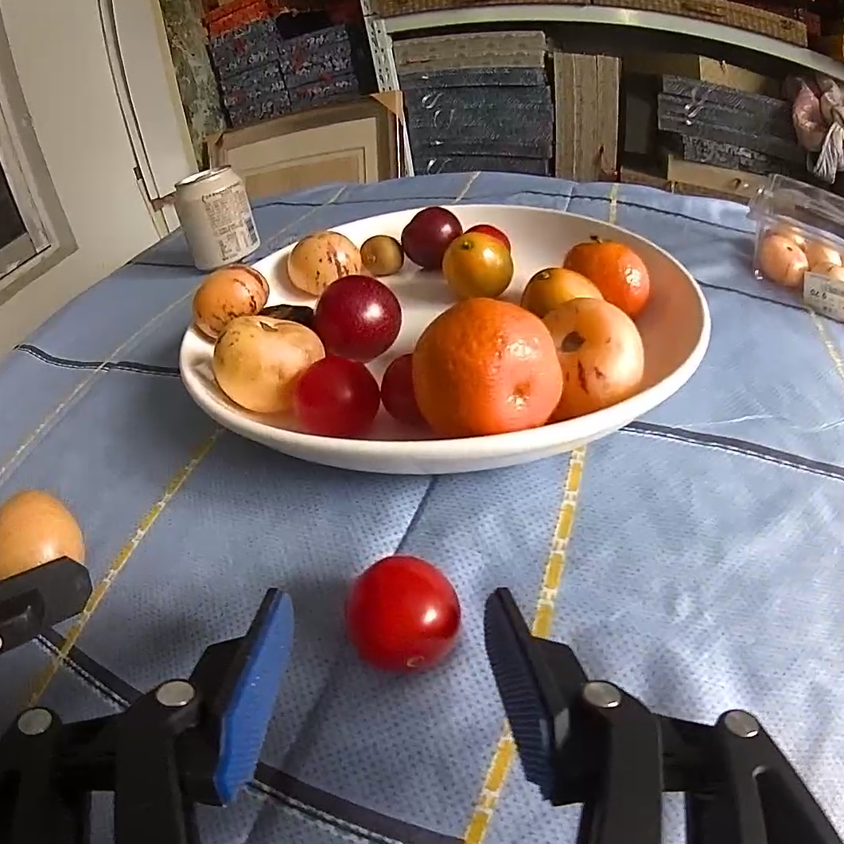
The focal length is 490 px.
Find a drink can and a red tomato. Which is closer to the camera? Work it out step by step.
Drink can: pixel (217, 217), depth ~ 36.2 cm
Red tomato: pixel (402, 613), depth ~ 11.8 cm
Depths: 11.8 < 36.2
Answer: red tomato
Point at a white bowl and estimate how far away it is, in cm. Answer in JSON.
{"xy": [667, 333], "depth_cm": 18.3}
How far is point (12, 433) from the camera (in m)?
0.274
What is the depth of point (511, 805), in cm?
10.1
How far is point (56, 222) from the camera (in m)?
1.000
